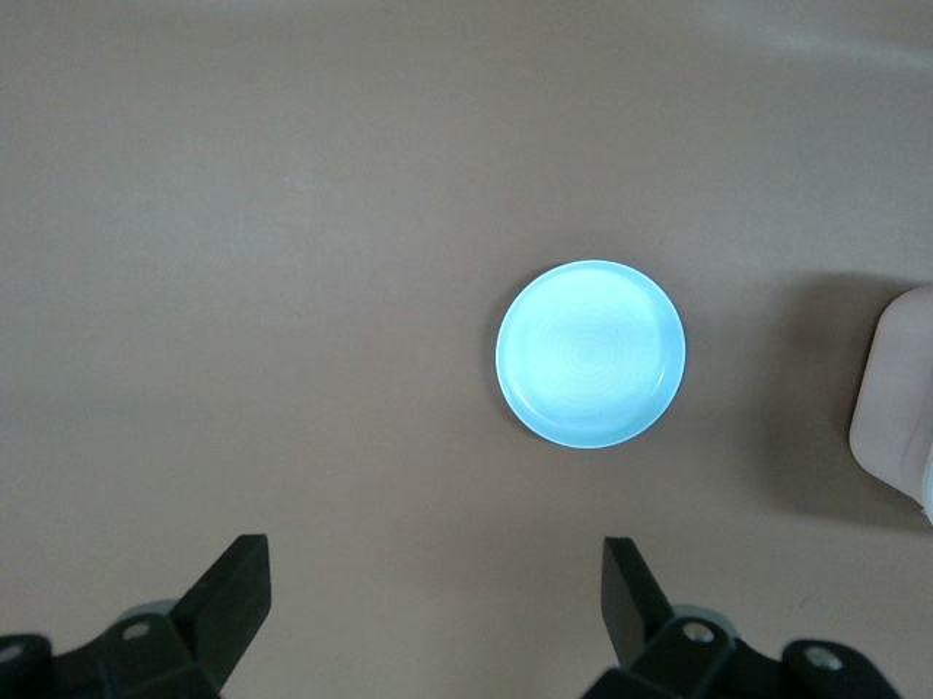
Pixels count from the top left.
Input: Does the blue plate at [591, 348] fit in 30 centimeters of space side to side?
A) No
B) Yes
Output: B
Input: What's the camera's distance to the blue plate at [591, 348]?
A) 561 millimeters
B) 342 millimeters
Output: A
